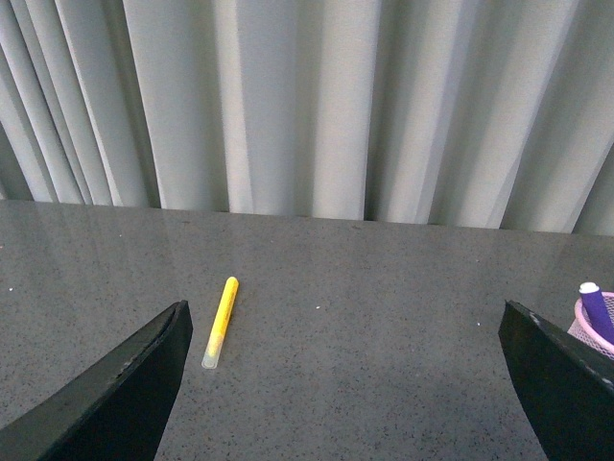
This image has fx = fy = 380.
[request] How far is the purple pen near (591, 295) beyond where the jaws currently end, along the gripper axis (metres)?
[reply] 0.190 metres
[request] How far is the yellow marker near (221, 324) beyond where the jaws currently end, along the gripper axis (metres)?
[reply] 0.243 metres
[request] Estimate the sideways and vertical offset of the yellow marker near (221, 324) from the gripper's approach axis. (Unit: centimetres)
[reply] Left 10.4 centimetres, down 22.9 centimetres
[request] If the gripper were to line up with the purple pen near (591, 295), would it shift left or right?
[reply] Right
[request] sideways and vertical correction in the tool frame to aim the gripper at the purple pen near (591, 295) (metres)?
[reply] Right 0.247 metres, down 0.147 metres
